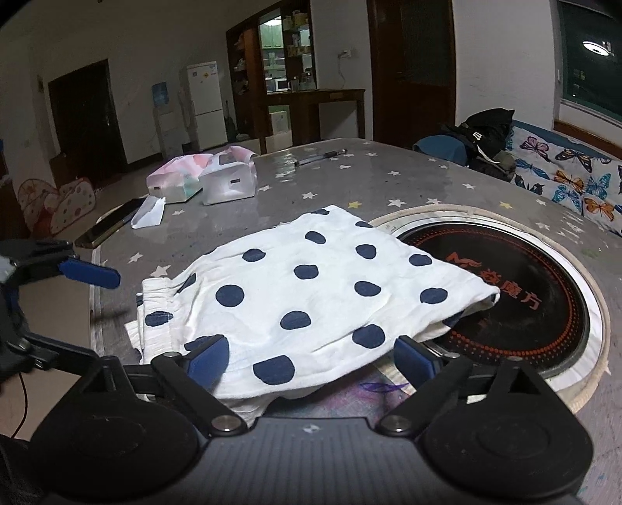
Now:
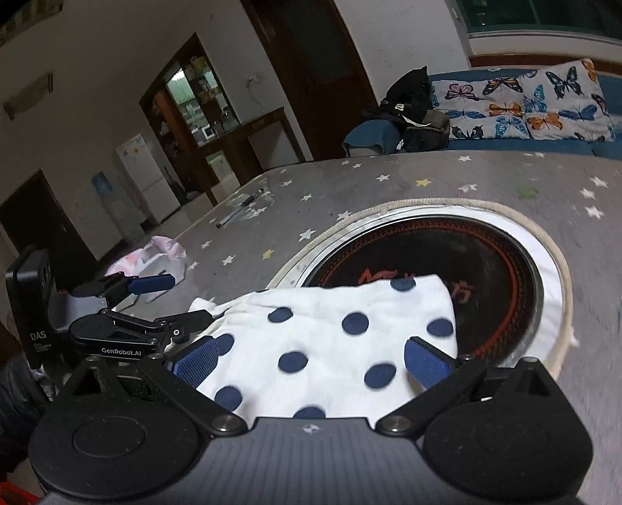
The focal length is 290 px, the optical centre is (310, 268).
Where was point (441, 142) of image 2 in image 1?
hidden
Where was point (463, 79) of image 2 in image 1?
[542, 137]
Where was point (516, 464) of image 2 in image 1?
on the gripper
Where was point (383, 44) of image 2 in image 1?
[482, 73]
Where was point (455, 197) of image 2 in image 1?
[532, 228]
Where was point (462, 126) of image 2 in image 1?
[526, 178]
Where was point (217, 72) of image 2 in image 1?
[314, 33]
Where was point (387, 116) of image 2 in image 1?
[463, 138]
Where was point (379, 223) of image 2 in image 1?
[465, 221]
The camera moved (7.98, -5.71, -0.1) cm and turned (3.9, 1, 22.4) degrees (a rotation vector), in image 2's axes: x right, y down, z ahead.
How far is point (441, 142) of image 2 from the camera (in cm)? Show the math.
Same point in image 1: hidden, so can't triangulate
Estimated depth: about 131.4 cm
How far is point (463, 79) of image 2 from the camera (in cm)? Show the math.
Same point in image 1: (542, 137)
Lens distortion: too large to triangulate
Estimated depth: about 131.5 cm
